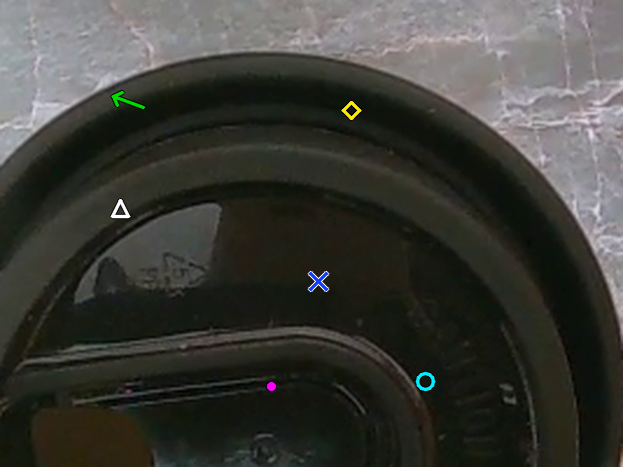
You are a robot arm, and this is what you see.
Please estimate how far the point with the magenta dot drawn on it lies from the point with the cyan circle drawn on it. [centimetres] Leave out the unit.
1.7
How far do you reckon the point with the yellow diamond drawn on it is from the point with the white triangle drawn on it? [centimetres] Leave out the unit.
2.8
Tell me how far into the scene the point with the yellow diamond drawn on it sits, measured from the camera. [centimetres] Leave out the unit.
10.6
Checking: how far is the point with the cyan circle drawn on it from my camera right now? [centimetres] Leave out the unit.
10.1
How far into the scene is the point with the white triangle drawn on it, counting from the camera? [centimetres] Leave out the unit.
9.9
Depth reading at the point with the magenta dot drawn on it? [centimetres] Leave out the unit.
10.1
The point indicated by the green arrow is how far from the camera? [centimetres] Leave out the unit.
10.7
